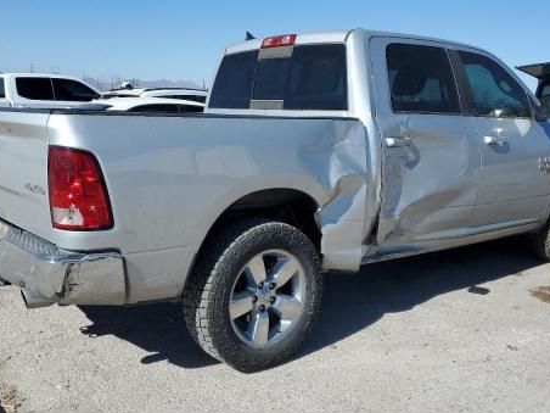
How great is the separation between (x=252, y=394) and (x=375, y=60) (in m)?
2.17

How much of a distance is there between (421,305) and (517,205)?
117 centimetres

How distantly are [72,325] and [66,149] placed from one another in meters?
1.75

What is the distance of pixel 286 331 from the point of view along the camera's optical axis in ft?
11.2

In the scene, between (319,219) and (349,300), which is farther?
(349,300)

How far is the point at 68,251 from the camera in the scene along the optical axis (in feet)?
8.82

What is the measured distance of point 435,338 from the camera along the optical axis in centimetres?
387

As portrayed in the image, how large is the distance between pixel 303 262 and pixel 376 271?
6.78 ft

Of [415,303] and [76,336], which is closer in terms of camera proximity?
[76,336]

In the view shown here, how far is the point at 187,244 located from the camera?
2950 millimetres

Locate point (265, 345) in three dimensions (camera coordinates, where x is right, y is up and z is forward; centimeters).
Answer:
(-5, -77, 334)

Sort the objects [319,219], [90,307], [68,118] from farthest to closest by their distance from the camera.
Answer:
1. [90,307]
2. [319,219]
3. [68,118]

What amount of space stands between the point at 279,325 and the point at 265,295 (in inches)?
9.3

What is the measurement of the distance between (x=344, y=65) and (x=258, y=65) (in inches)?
34.6

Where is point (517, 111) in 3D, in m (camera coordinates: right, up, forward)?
(1.92, 0.75, 4.81)

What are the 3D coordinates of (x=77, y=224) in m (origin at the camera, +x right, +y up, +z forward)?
(-0.88, -0.08, 2.65)

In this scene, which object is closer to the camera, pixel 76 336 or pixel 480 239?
pixel 76 336

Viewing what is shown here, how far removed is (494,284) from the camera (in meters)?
5.03

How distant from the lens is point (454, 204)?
166 inches

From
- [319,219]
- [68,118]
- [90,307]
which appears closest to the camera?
[68,118]

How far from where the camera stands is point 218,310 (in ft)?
10.1

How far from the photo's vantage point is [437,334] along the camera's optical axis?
3.93 m

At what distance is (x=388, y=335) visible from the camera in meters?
3.89
